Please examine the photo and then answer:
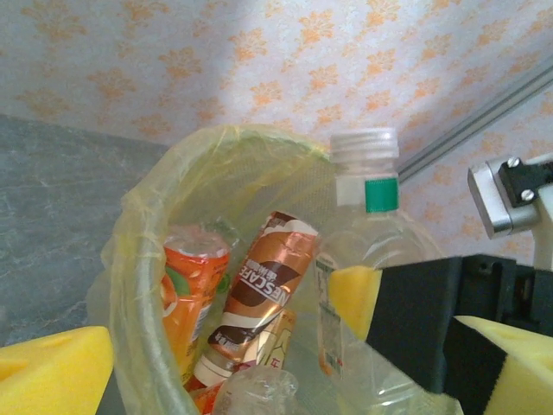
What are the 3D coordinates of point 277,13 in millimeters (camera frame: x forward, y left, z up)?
(424, -7, 245)

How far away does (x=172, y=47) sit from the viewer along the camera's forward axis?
0.427m

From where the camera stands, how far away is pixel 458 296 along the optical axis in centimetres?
15.4

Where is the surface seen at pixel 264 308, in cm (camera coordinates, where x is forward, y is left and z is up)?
(29.6, 0.7, -8.7)

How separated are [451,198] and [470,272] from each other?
2.379ft

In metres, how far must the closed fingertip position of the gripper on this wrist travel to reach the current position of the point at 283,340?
0.267

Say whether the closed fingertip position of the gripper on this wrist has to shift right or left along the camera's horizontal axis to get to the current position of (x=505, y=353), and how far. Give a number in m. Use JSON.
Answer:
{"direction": "right", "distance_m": 0.047}

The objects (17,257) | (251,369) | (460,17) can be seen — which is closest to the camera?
(251,369)

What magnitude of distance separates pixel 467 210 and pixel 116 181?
726 millimetres

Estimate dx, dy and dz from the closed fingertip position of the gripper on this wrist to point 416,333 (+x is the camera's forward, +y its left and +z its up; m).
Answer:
(0.060, -0.064, -0.022)

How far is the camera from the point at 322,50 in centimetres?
49.4

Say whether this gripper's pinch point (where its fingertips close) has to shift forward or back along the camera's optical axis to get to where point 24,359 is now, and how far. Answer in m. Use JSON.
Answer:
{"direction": "back", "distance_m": 0.022}

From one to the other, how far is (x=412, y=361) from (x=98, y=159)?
1.592 feet

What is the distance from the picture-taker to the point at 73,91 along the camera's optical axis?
1.457 ft

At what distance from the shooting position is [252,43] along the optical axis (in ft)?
1.488

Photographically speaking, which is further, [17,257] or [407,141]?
[407,141]

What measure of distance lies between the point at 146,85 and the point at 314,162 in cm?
29.3

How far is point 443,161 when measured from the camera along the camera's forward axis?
81.7 cm

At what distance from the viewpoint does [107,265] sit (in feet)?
0.663

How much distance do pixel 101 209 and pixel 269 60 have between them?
1.024ft

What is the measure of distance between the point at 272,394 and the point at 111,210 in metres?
0.345

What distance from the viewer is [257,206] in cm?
35.0

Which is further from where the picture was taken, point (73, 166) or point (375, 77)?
point (375, 77)

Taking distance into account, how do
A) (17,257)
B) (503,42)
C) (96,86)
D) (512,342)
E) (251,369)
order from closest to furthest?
(512,342), (251,369), (17,257), (96,86), (503,42)

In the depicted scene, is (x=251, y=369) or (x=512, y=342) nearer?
(x=512, y=342)

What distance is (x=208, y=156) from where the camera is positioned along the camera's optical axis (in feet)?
0.747

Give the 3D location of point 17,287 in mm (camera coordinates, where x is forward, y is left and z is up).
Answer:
(361, 273, -85)
